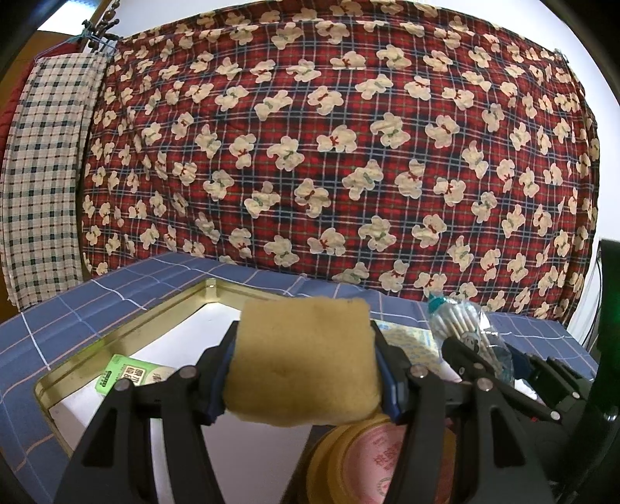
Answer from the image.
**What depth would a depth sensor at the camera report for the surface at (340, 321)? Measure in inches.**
approx. 4.0 inches

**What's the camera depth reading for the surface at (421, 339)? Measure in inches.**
approx. 8.8 inches

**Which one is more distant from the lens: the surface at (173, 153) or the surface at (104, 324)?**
the surface at (173, 153)

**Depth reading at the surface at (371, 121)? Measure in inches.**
approx. 14.7 inches

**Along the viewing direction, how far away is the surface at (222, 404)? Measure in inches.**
approx. 2.9 inches

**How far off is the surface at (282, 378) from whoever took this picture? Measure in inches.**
approx. 3.2 inches

